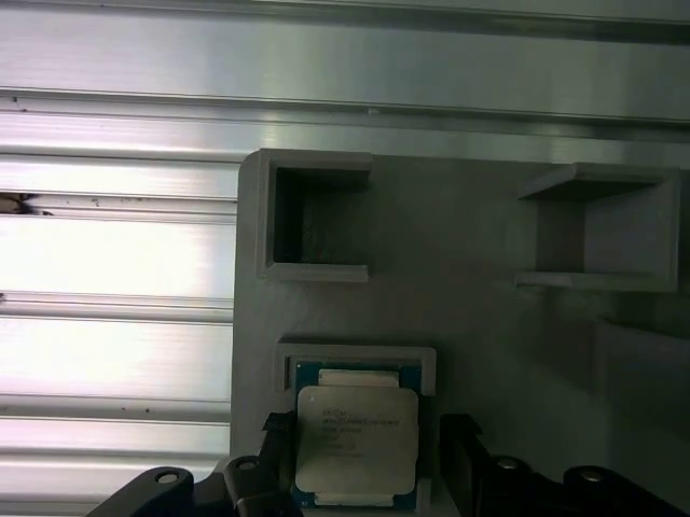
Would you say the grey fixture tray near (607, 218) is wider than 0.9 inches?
yes
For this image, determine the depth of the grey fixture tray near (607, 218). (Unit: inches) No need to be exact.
6 inches
